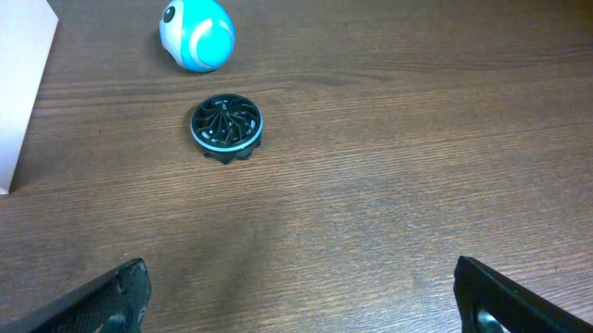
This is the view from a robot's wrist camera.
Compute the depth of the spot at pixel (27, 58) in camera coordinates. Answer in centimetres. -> 24.4 cm
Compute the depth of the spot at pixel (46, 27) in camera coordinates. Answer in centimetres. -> 27.3 cm
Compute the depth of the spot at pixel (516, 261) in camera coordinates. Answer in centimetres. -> 21.0 cm
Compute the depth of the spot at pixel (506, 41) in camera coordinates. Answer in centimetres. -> 33.6 cm
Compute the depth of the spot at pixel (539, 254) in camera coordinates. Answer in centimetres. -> 21.4 cm
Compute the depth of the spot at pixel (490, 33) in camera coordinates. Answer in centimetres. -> 34.0 cm
